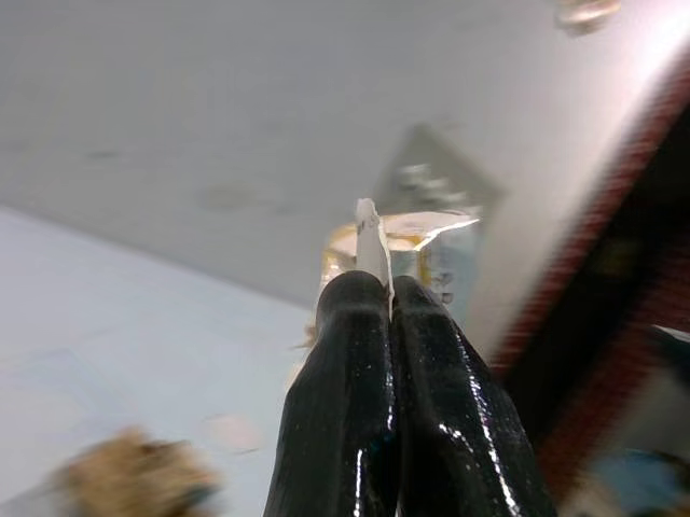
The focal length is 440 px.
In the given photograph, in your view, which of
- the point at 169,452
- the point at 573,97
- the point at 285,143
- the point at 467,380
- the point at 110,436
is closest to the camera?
the point at 467,380

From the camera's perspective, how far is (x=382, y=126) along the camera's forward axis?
0.81m

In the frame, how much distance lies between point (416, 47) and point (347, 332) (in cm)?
82.7

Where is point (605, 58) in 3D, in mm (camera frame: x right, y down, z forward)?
(567, -445, 956)

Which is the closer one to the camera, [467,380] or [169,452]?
[467,380]

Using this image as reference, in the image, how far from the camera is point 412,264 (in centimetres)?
13.8

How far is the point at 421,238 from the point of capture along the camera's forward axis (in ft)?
0.47

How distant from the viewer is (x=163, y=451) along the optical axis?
23.8 cm

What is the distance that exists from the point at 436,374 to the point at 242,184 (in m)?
0.79

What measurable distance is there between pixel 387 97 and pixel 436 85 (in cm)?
9.8

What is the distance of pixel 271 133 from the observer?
0.81m

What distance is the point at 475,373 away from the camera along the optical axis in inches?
2.52

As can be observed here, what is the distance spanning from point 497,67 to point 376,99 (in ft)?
0.84

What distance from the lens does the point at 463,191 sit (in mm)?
915

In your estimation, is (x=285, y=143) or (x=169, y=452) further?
(x=285, y=143)

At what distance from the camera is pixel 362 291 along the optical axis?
86 millimetres

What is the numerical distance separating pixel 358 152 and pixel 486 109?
0.28 metres

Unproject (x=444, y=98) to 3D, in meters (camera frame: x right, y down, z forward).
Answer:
(0.183, -0.306, 0.825)

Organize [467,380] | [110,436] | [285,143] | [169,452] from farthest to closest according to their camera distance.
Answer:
[285,143] > [110,436] > [169,452] > [467,380]

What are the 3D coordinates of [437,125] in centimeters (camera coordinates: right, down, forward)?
(17.0, -25.8, 83.6)

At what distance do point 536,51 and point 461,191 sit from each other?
310 millimetres

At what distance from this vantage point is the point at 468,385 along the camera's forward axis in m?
0.06

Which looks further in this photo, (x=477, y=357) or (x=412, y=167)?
(x=412, y=167)
